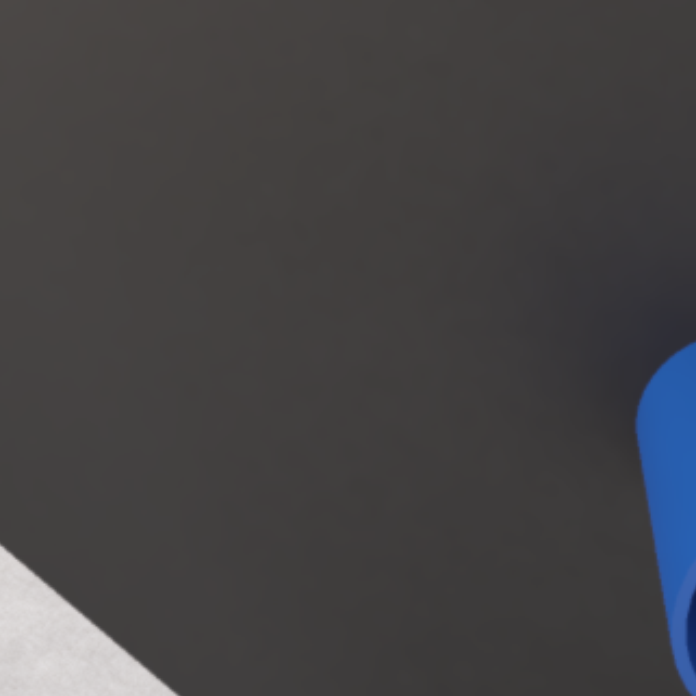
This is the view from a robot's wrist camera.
### what's the side-to-side gap from the fingers to pixel (243, 666)
I need it in cm. Answer in JSON. Positive means right.
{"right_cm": -5}

### To line the tool tip up with pixel (243, 666), do you move up or down in the image? Answer in JSON.
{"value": "down"}

### What's the camera's distance to pixel (243, 666)? I need it in cm. Answer in JSON.
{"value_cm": 35}

